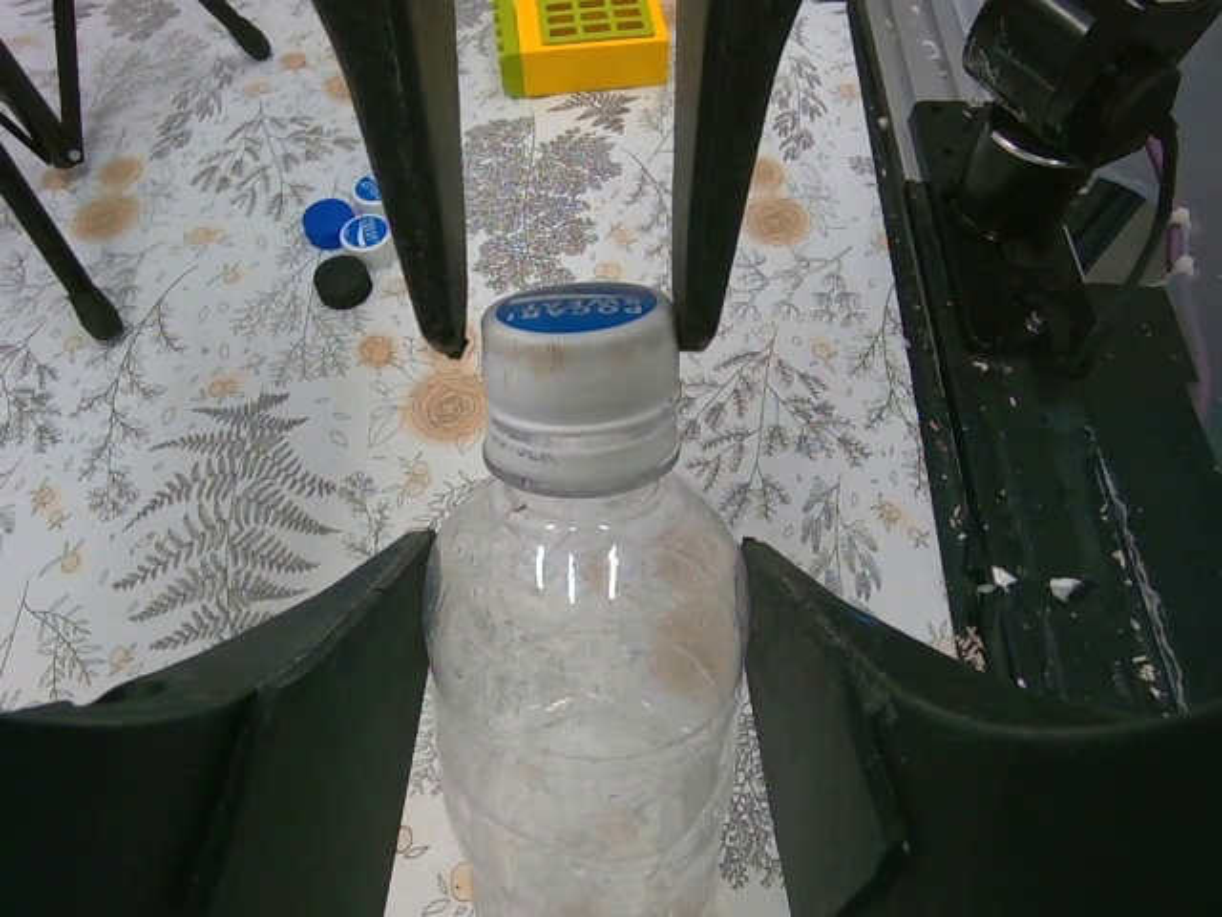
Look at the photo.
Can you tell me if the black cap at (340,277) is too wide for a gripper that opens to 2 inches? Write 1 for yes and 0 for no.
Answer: 0
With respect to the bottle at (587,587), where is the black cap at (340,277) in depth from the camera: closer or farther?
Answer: farther
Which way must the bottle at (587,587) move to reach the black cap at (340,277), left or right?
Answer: left
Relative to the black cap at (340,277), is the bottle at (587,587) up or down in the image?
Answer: down
